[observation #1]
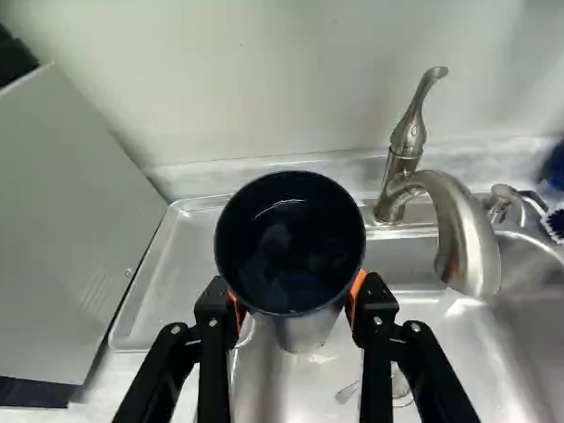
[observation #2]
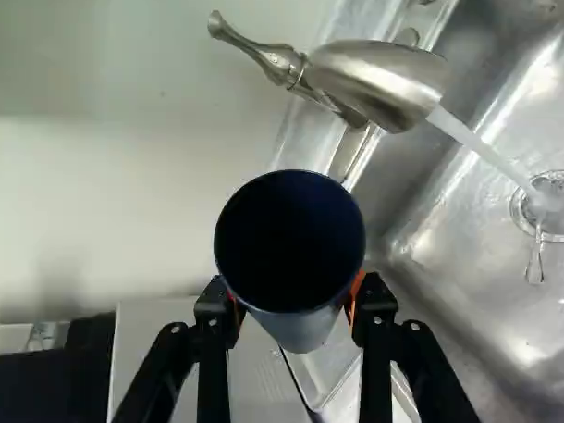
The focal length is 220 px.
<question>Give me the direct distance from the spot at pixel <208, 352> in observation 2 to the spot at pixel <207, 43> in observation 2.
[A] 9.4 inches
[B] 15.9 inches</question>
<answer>[B]</answer>
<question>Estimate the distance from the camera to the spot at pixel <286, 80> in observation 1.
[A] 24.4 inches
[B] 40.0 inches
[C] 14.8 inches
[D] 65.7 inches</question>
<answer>[C]</answer>
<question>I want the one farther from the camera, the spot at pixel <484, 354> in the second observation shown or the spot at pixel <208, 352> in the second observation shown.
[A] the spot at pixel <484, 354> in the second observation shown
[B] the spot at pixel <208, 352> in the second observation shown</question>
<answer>[A]</answer>
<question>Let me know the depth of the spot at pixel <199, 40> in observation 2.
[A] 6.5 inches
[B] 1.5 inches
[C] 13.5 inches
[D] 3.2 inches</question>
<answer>[C]</answer>
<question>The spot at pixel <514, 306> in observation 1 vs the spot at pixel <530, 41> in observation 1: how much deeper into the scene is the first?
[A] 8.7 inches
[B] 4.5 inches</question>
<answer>[B]</answer>
